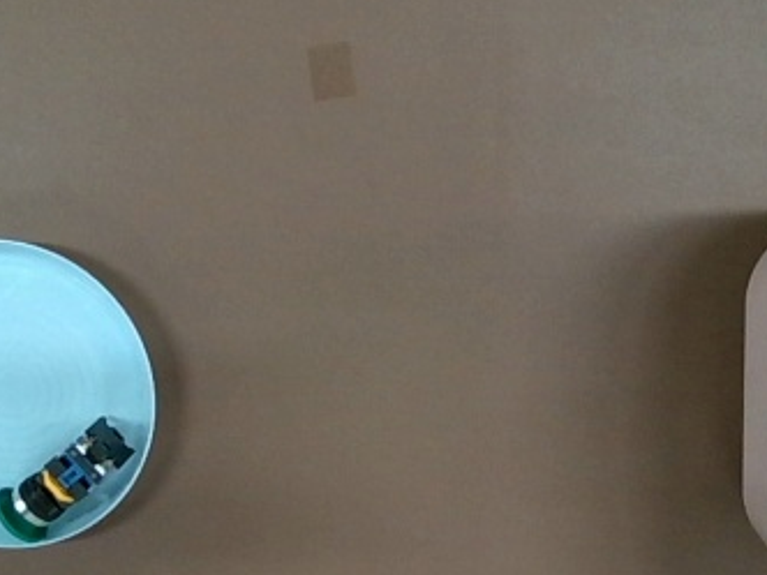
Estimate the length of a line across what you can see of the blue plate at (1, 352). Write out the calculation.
Physical size ≈ 18.3 cm
Endpoints: (1, 241), (1, 546)
Size in pixels = 546 − 241 = 305 px
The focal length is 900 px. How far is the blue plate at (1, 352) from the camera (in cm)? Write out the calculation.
Depth = focal length × physical size / size in pixels = 900 × 18.3 / 305 = 54.0 cm
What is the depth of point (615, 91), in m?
0.488
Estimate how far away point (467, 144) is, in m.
0.498
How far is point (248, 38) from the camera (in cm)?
49.7
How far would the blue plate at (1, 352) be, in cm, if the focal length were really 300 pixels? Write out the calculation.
Depth = focal length × physical size / size in pixels = 300 × 18.3 / 305 = 18.0 cm
